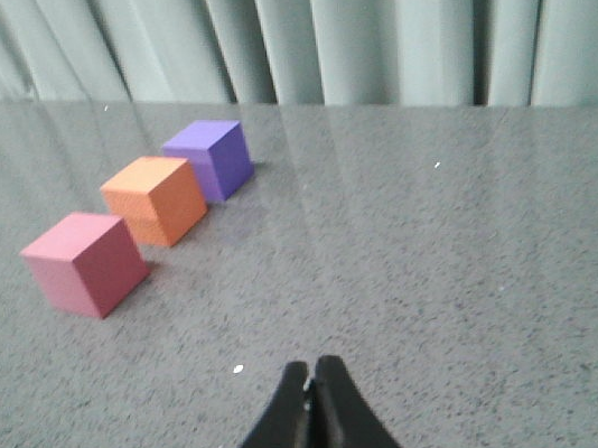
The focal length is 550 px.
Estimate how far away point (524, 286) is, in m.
0.380
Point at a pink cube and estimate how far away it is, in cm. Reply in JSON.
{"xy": [85, 262], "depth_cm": 42.3}
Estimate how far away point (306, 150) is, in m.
0.621
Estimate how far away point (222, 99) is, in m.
0.817
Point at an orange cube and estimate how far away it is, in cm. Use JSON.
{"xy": [155, 193], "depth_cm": 48.7}
